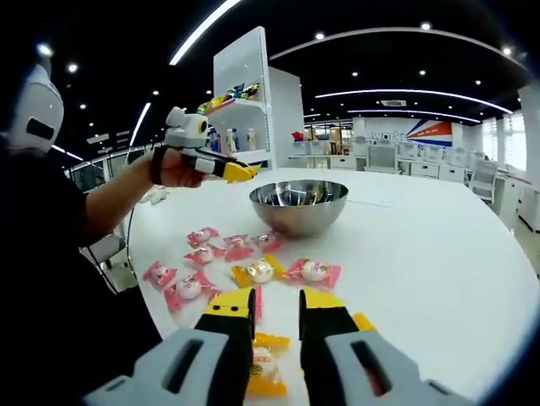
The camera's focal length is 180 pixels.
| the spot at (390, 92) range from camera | 388.4 cm. |
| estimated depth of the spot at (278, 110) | 294.4 cm. |
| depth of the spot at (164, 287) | 22.7 cm. |
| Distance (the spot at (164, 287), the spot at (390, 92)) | 647.4 cm. |
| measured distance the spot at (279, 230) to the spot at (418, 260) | 25.9 cm. |
